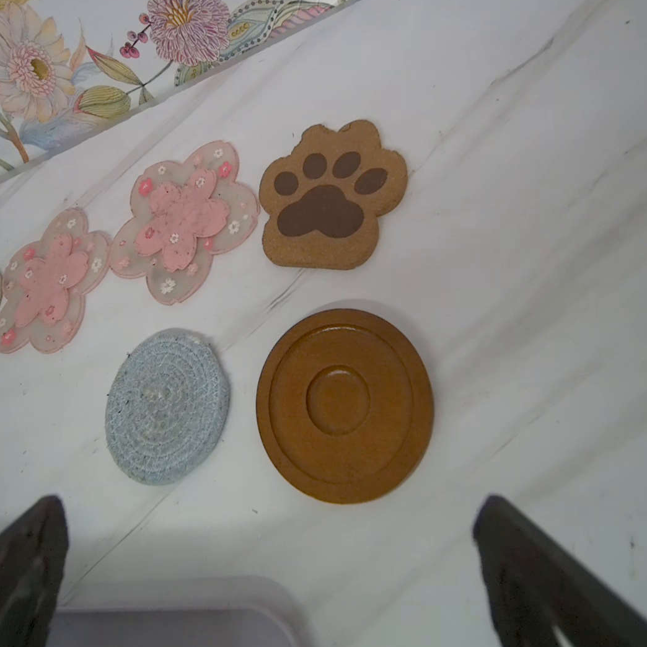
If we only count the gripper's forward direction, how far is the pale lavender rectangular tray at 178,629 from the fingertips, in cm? Still 7.2 cm.
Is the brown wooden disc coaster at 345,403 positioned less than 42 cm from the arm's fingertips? Yes.
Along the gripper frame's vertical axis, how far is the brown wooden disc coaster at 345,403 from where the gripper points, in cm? The up/down offset of the brown wooden disc coaster at 345,403 from the tool axis, in the end effector's frame, is 8.9 cm down.
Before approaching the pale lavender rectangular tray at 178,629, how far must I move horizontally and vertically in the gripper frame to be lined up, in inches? You'd move 2.0 in to the left and 7.7 in down.
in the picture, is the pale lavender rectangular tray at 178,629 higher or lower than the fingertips In the picture, the pale lavender rectangular tray at 178,629 appears lower than the fingertips.
